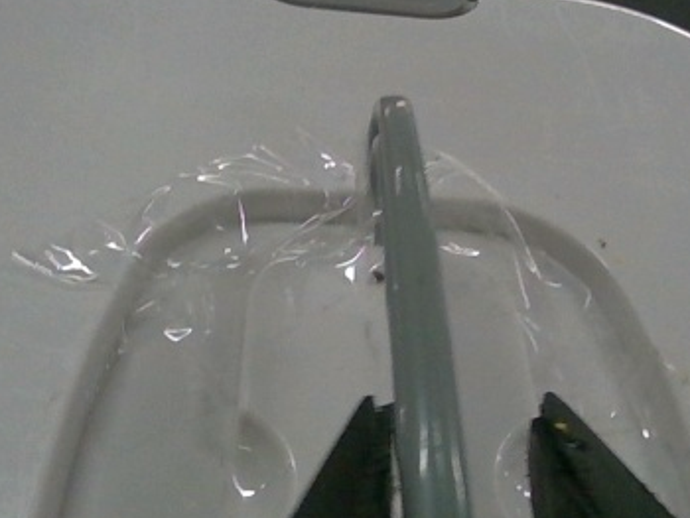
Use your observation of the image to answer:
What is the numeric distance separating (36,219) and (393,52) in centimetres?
9.5

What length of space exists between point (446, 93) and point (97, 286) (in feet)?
0.311

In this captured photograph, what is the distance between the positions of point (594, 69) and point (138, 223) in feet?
0.408

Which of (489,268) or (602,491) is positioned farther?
(489,268)

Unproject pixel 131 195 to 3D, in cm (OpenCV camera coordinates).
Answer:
(-4.1, -1.2, 15.6)

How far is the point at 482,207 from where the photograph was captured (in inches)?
6.45

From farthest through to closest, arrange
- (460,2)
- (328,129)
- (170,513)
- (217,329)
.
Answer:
(460,2) > (328,129) > (217,329) > (170,513)

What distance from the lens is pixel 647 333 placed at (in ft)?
0.472

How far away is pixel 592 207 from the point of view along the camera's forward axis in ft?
0.546

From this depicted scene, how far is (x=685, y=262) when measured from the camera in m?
0.159

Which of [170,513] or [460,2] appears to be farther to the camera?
[460,2]

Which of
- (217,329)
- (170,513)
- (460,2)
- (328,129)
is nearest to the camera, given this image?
(170,513)

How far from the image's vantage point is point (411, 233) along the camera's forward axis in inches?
5.19

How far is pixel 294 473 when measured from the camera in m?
0.121

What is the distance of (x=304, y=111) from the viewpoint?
0.178m

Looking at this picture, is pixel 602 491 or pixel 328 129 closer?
pixel 602 491

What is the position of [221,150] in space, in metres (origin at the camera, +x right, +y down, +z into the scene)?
(-0.025, -0.023, 0.167)

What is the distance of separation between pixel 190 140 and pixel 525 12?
0.351 feet

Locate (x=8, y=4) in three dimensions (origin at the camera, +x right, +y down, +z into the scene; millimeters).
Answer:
(-82, -63, 199)

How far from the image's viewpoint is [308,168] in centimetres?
16.4

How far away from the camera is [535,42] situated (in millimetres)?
210

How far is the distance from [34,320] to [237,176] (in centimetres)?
4.8

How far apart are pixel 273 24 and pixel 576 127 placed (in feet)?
0.260
